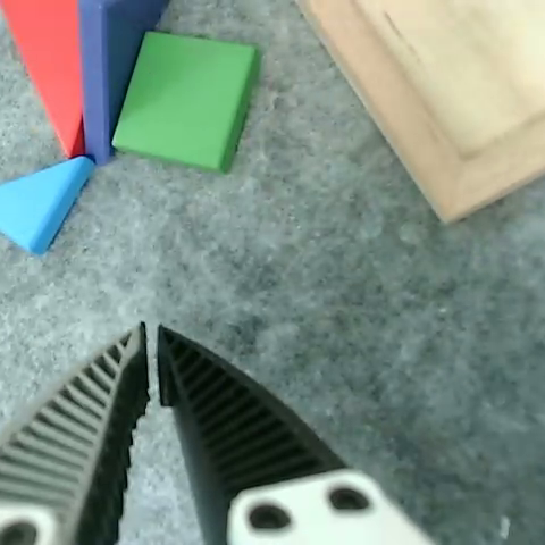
Q: If the gripper were lined up over the red triangle at pixel [44, 27] but meant to reach the green square, which way should it shift in the image, left or right?
A: right
Q: If only the left half of the picture were blacked out, would the green square be mostly blacked out too?
A: yes
Q: Would the blue triangle at pixel [30, 207] be right of centre in a horizontally flipped copy of this image?
A: yes
